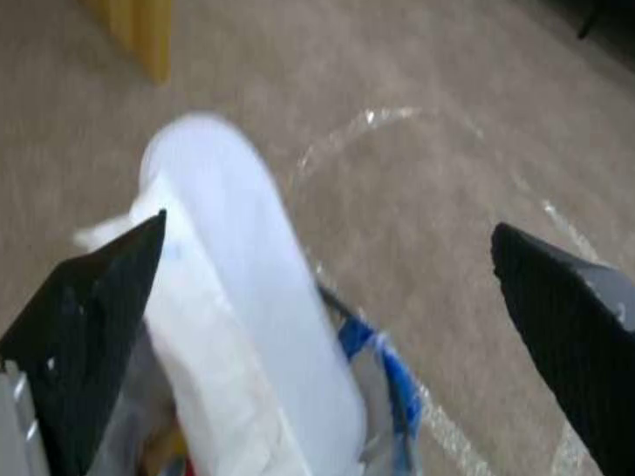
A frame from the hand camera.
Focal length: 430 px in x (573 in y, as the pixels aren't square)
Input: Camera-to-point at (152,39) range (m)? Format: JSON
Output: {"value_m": 0.85}
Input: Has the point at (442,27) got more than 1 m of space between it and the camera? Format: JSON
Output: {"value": true}
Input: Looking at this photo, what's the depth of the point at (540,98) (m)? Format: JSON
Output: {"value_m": 1.38}
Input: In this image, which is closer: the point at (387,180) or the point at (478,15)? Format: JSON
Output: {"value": "point at (387,180)"}
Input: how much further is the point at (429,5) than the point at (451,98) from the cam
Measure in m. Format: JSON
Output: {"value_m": 0.28}
